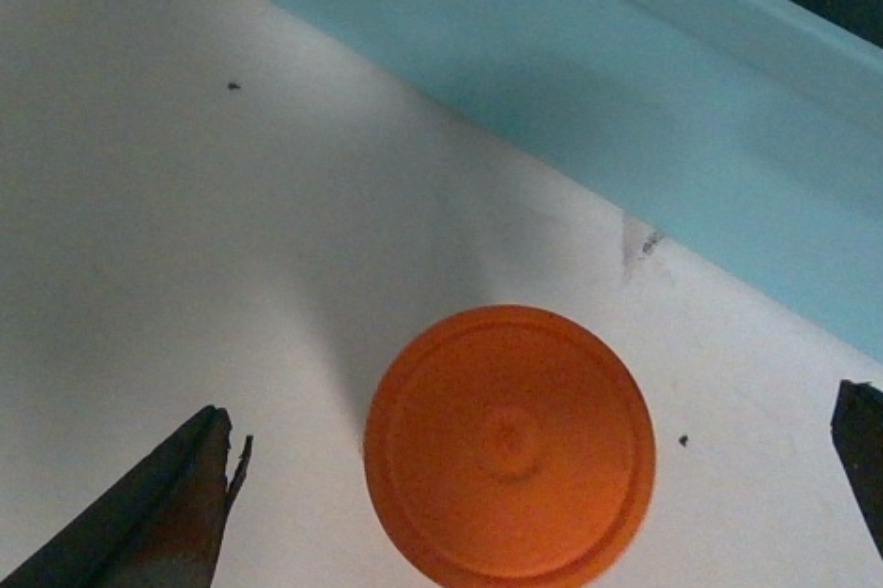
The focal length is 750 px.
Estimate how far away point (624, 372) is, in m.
0.122
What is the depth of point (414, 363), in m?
0.120
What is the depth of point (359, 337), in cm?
20.5
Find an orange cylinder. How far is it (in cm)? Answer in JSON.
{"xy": [511, 451], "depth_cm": 11.6}
